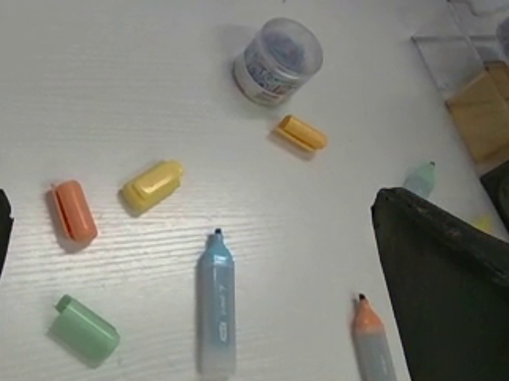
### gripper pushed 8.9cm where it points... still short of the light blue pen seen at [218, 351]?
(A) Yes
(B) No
B

